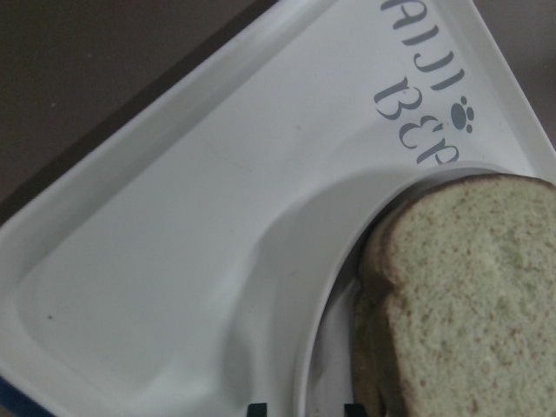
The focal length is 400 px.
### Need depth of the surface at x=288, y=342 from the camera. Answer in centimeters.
17.5 cm

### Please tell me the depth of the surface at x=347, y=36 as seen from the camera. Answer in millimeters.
193 mm

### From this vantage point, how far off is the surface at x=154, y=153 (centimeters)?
15.0 cm

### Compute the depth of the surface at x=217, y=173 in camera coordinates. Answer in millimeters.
162 mm

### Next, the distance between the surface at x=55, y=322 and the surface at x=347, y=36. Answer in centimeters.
17.2 cm

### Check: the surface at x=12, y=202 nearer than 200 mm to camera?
yes

